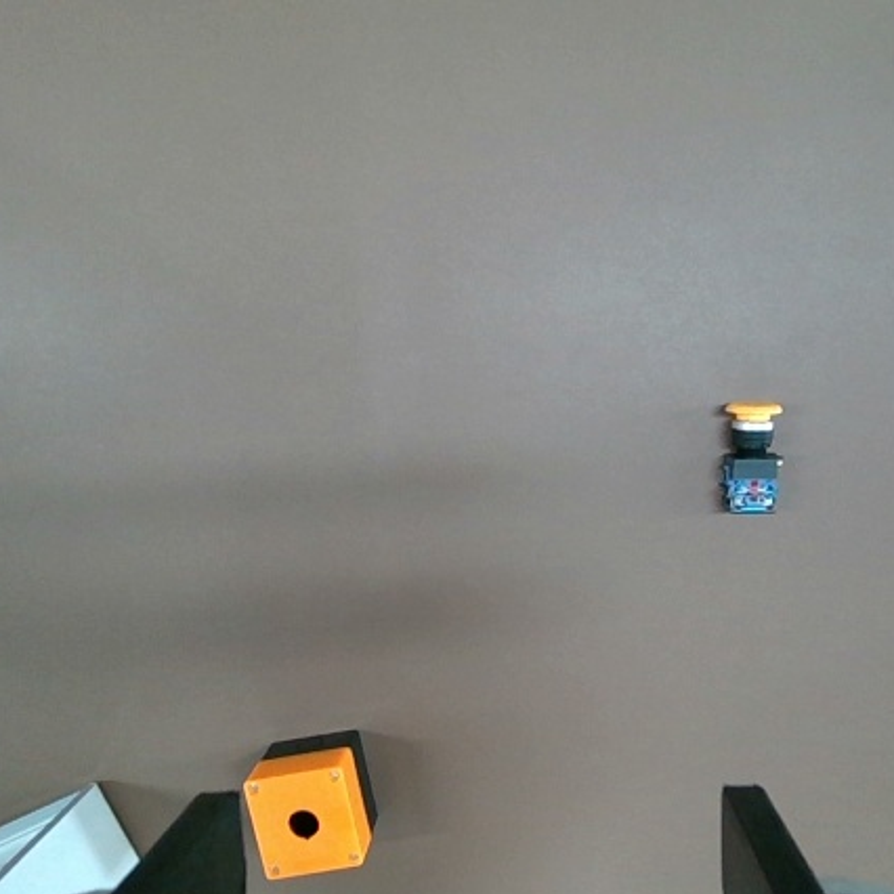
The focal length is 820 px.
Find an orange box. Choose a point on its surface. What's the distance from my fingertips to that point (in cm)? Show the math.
Where the fingertips would meet: at (482, 802), depth ≈ 16.4 cm
Orange box: at (309, 792), depth ≈ 57.0 cm
Forward = object depth - fingertip depth = 57.0 - 16.4 = 40.6 cm
Right of the fingertips ≈ -14.9 cm
Down from the fingertips ≈ 14.1 cm
Straight-line distance = sqrt(forward^2 + right^2 + down^2) = sqrt(40.6^2 + (-14.9)^2 + 14.1^2) = 45.5 cm
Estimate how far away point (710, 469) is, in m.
0.59
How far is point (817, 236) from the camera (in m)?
0.57
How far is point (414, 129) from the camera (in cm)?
55.4
